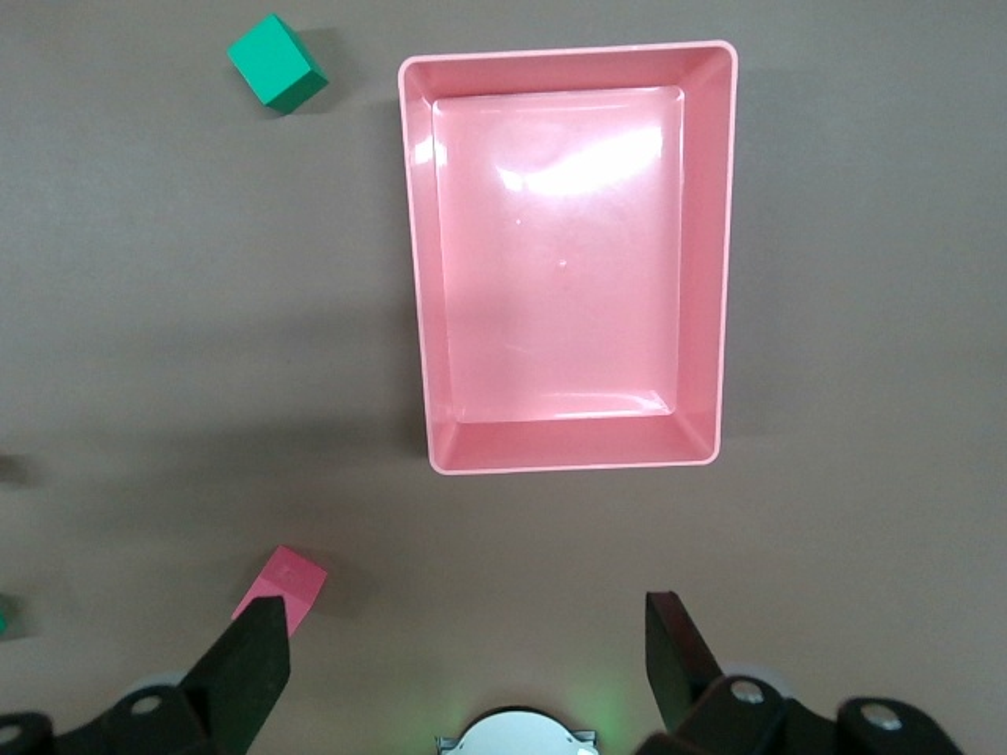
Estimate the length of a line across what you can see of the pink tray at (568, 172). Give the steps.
True span ~ 32.2 cm
Opposite edges: (567, 50), (588, 467)
Span in pixels = sqrt((588 - 567)**2 + (467 - 50)**2) = 418 px
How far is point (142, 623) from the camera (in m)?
0.674
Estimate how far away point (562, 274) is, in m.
0.562
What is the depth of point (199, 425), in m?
0.608
